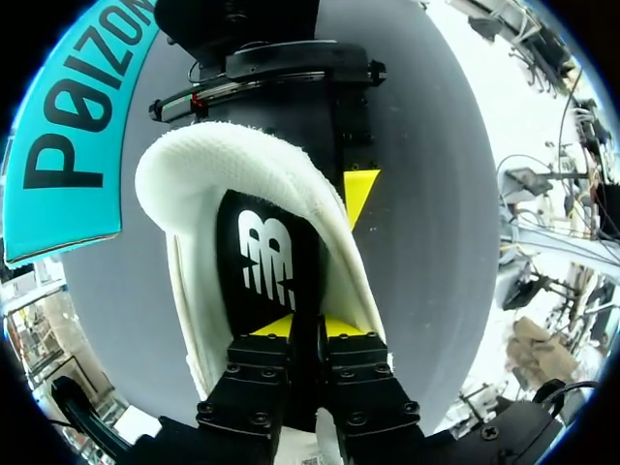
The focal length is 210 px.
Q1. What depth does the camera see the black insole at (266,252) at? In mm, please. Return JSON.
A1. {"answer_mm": 110}

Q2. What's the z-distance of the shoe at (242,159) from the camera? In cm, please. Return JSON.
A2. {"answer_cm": 6}

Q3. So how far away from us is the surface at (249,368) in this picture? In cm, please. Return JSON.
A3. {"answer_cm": 7}

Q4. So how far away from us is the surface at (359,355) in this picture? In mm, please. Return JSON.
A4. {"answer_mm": 74}

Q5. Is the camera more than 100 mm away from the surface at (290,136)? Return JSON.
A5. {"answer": true}

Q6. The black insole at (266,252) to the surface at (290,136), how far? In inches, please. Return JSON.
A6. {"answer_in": 4}

